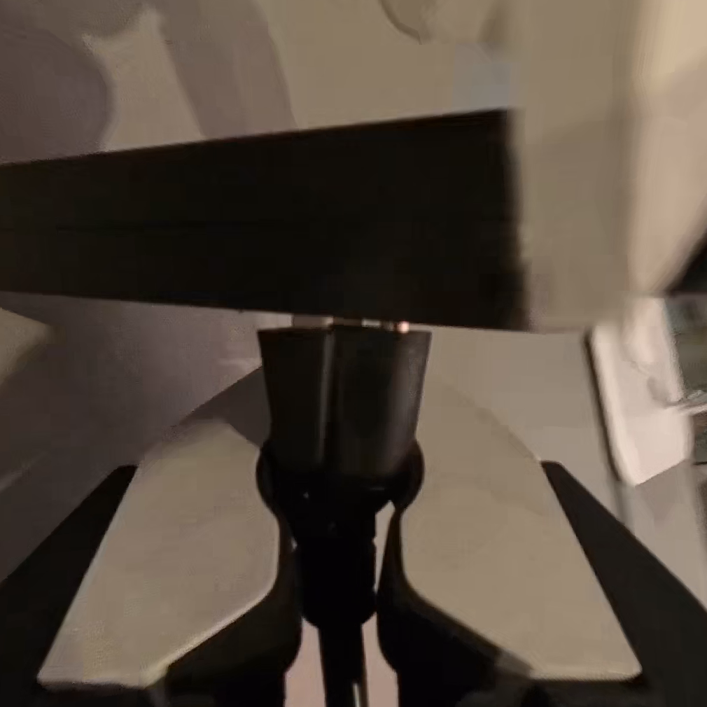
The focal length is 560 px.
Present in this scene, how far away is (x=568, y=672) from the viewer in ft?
0.201

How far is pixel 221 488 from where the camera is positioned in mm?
89

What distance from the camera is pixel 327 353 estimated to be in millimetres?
80

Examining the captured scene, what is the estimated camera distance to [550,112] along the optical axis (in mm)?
35

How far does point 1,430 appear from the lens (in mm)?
123
